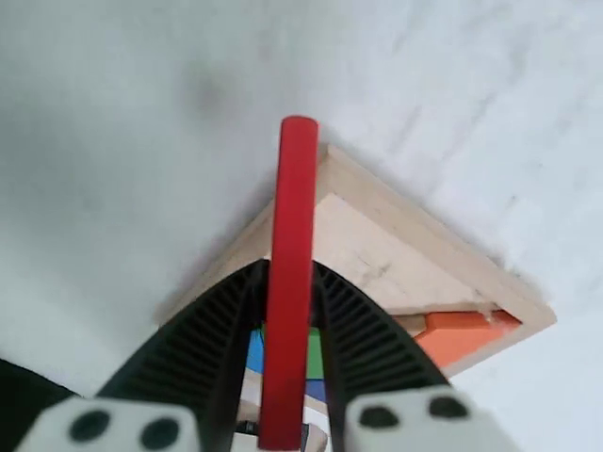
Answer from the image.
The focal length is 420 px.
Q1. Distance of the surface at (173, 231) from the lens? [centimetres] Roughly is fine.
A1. I'd say 17 cm.

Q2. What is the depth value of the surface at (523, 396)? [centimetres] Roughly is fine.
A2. 22 cm from the camera.

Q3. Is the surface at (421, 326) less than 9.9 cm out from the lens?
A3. no

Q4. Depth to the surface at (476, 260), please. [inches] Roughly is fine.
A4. Maybe 6 in.

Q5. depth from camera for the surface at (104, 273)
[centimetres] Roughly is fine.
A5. I'd say 18 cm.

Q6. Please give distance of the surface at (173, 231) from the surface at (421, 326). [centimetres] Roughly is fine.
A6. ~11 cm

